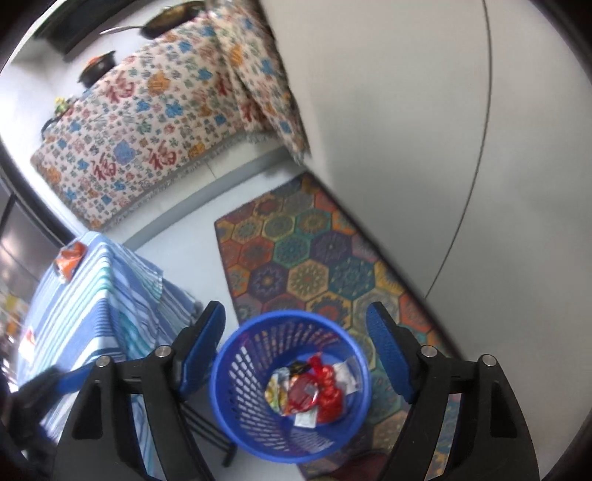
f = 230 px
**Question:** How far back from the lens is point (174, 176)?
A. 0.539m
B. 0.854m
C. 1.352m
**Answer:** B

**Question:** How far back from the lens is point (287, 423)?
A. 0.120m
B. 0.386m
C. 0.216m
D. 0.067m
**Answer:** B

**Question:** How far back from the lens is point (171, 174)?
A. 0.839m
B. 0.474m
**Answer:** A

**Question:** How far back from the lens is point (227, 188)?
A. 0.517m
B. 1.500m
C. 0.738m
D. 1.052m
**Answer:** D

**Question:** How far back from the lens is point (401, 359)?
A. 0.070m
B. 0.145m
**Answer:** A

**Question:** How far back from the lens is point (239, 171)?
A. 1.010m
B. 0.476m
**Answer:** A

